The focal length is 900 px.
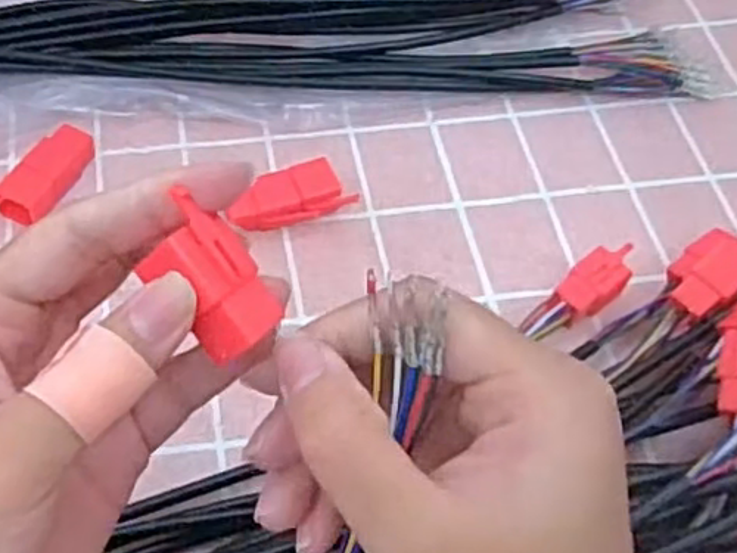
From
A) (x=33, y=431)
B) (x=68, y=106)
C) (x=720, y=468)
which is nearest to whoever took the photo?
(x=33, y=431)

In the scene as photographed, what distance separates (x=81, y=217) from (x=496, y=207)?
24.7 cm

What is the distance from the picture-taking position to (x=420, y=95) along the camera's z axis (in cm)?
43.9

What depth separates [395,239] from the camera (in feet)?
1.310

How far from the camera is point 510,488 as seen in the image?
0.632 ft

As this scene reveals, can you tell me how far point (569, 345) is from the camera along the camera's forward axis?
373mm

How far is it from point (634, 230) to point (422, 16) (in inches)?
5.81

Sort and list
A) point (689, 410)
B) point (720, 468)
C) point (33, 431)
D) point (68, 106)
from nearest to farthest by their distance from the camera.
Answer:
point (33, 431) < point (720, 468) < point (689, 410) < point (68, 106)

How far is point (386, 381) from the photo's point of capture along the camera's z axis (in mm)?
207

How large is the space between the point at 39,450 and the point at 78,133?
0.789ft

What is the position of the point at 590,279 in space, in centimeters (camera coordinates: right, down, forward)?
(8.7, 0.0, 37.8)

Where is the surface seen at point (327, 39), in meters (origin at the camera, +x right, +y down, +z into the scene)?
(-0.020, -0.120, 0.448)

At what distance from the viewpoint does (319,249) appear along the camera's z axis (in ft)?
1.296

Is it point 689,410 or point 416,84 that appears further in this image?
point 416,84

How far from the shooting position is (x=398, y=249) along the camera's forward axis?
0.396 meters

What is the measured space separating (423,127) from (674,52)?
0.454ft

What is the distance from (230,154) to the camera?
1.349 ft

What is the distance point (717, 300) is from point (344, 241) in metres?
0.147

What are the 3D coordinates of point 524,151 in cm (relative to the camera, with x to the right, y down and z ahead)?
(7.2, -5.9, 43.2)

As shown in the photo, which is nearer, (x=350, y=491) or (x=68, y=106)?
(x=350, y=491)

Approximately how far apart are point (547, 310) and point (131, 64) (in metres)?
0.222

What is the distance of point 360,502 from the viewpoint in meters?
0.187

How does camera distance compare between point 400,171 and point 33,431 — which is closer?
point 33,431
